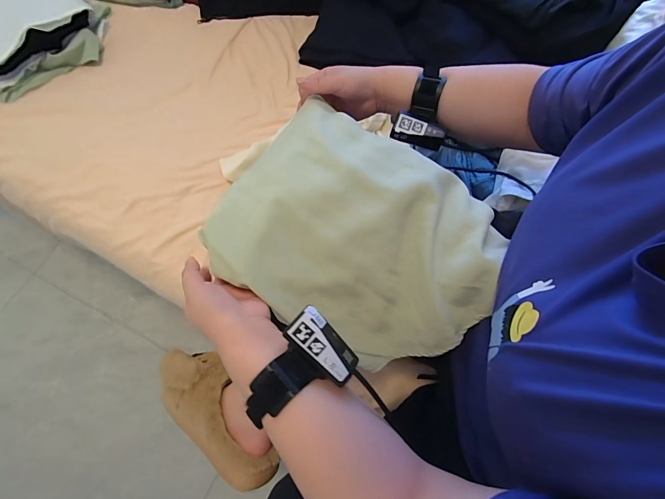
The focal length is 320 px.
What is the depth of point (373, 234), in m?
0.340
